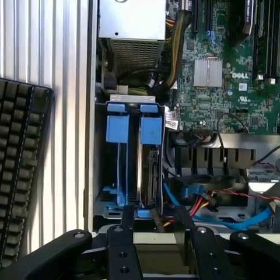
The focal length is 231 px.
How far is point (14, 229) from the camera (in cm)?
35.3
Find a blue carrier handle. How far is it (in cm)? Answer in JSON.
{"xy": [150, 130], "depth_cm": 22.8}
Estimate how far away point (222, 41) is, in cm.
36.4
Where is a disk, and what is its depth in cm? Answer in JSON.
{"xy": [147, 175], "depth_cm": 23.6}
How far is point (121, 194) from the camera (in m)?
0.253
